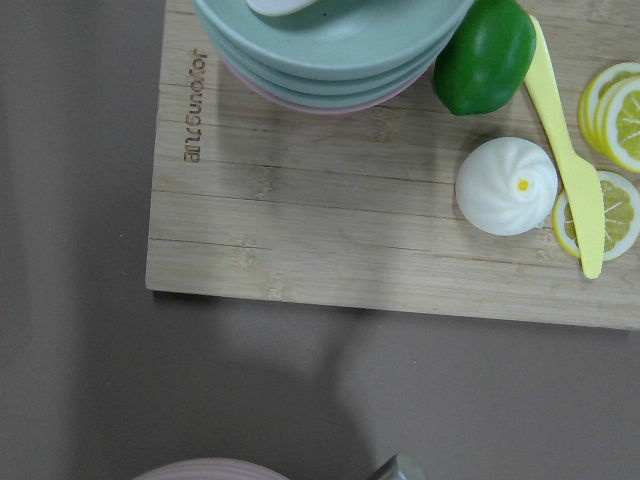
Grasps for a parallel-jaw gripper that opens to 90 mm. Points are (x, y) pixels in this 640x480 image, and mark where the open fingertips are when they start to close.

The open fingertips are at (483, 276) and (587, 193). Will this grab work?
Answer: No

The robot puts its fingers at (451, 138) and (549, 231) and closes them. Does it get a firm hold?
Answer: Yes

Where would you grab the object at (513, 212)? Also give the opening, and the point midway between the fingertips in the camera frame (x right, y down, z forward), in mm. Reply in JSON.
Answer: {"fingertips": [[492, 123], [503, 249]], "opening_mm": 79, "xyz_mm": [110, -32, 289]}

